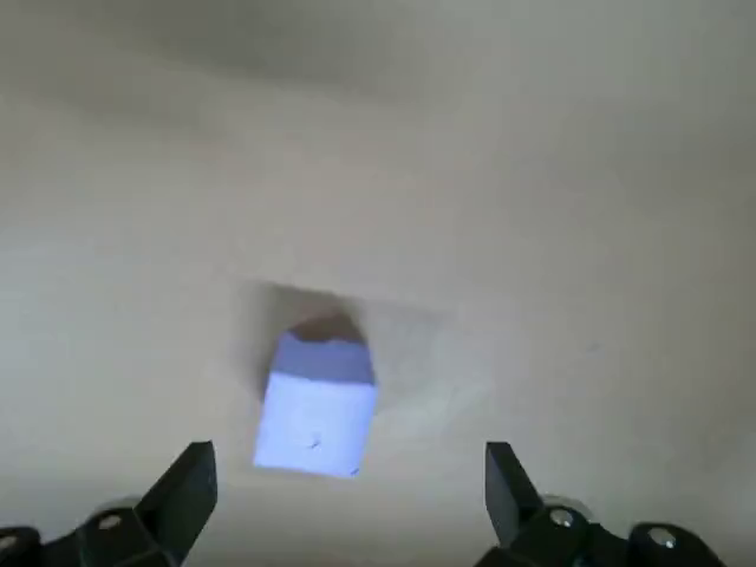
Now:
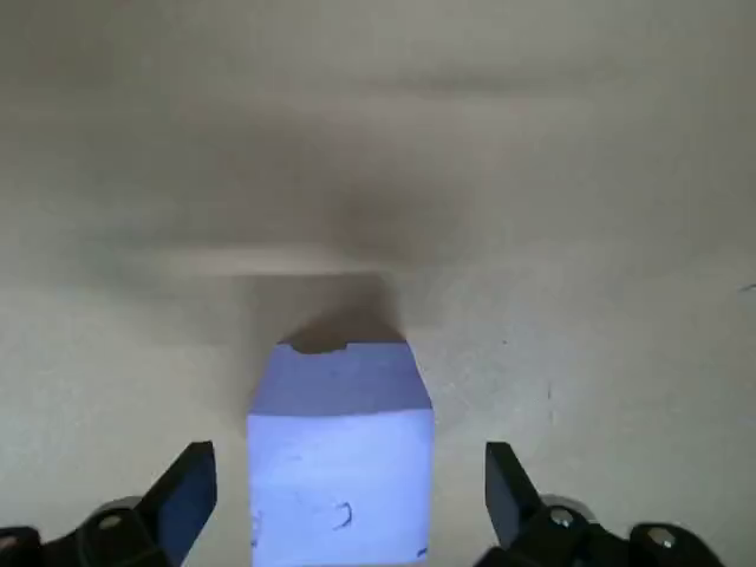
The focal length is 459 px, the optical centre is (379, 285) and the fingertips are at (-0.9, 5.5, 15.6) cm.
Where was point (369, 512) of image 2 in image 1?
[328, 441]
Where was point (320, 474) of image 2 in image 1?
[305, 417]
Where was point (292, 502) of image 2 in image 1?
[285, 432]
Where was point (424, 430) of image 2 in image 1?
[370, 399]
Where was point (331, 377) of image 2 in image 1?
[318, 360]
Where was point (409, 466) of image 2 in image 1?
[355, 418]
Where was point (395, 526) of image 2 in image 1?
[339, 453]
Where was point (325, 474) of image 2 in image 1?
[307, 418]
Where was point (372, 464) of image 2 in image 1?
[334, 415]
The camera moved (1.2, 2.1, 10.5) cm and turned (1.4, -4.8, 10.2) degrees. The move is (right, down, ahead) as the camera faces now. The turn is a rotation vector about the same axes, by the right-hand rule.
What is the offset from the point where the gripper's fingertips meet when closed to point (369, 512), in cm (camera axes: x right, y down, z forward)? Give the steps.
In image 1: (328, 441)
Lens distortion: small
Without the rotation = (328, 441) rotated by (-1.4, 4.8, -10.2) degrees = (396, 456)
Shift in y = 456 − 512 = -56 px
Pixels from centre = 456 − 285 = 171 px
Depth = (focal length × move down − pixels from centre × move ahead) ÷ shift = (459 × 2.1 − 171 × 10.5) ÷ (-56) = (963.9 − 1795.5) ÷ (-56) = -831.6 ÷ (-56) = 14.8 cm
Right of the camera = (x − centre x) × depth ÷ focal length = (369 − 379) × 14.8 ÷ 459 = -0.3 cm
Down from the camera = (y − centre y) × depth ÷ focal length = (512 − 285) × 14.8 ÷ 459 = 7.3 cm
From the fingertips = (right, down, depth) − fingertips = (-0.3, 7.3, 14.8) − (-0.9, 5.5, 15.6) = (0.6, 1.8, -0.8) cm
Would the fingertips close on that exact spot? no
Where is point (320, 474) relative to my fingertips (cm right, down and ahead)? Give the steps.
In image 1: (305, 417)
Lens distortion: small
Without the rotation = (305, 417) rotated by (-1.4, 4.8, -10.2) degrees = (369, 436)
Shift in x = 369 − 320 = 49 px
Pixels from centre = 369 − 379 = -10 px
Depth = (focal length × move right − pixels from centre × move ahead) ÷ shift = (459 × 1.2 − (-10) × 10.5) ÷ 49 = (550.8 − (-105)) ÷ 49 = 655.8 ÷ 49 = 13.4 cm
Right of the camera = (x − centre x) × depth ÷ focal length = (320 − 379) × 13.4 ÷ 459 = -1.7 cm
Down from the camera = (y − centre y) × depth ÷ focal length = (474 − 285) × 13.4 ÷ 459 = 5.5 cm
From the fingertips = (right, down, depth) − fingertips = (-1.7, 5.5, 13.4) − (-0.9, 5.5, 15.6) = (-0.8, 0.0, -2.2) cm
Would the fingertips close on that exact spot? yes
